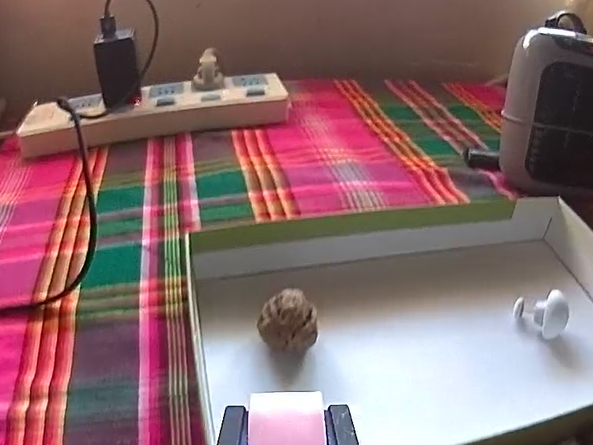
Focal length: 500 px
- Which way along the image's horizontal axis does the walnut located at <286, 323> need to go to meet the white knob? Choose left or right.
A. left B. right
- B
- where is the walnut located at <286, 323> relative to the white tray located at <451, 388> in camera left/right, up/down, forward/back terms?
A. left 0.079 m, then up 0.032 m, then forward 0.000 m B. right 0.079 m, then down 0.032 m, then forward 0.000 m C. left 0.079 m, then down 0.032 m, then forward 0.000 m D. right 0.079 m, then up 0.032 m, then forward 0.000 m
- A
- With an aperture of 0.012 m, is the gripper too narrow for the walnut?
A. No B. Yes
- B
